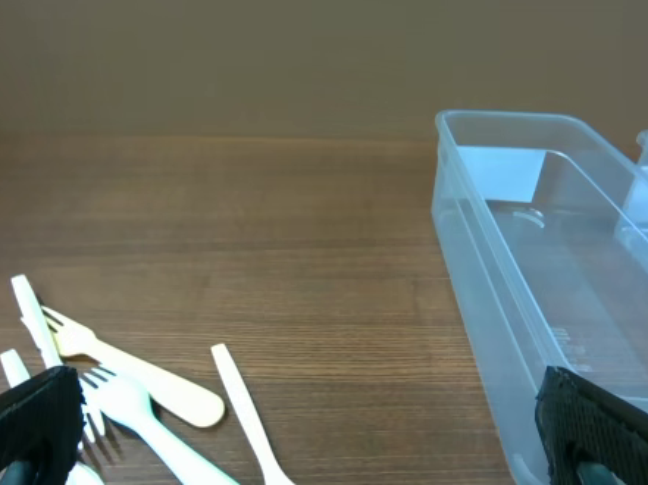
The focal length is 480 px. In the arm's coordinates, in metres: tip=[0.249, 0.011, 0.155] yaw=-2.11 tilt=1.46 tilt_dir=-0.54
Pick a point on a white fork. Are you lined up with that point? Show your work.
White fork: pixel (121, 394)
Going straight down, the gripper lands: below the image
Error right in the image ≈ -0.104 m
Error up in the image ≈ 0.110 m
Image right, in the arm's axes = (cos(yaw), sin(yaw)) = (cos(-2.11), sin(-2.11)) = (-0.513, -0.858)
Image up, in the arm's axes = (-sin(yaw), cos(yaw)) = (0.858, -0.513)
Move = error right × image right + error up × image up = -0.104 × (-0.513, -0.858) + 0.110 × (0.858, -0.513) = (0.148, 0.033) m
Goal = tip + move = (0.249, 0.011) + (0.148, 0.033) = (0.397, 0.044) m
Length of the move = √(0.148² + 0.033²) = 0.152 m
Lined up (within 0.02 m)? 0.152 ≥ 0.02, so no
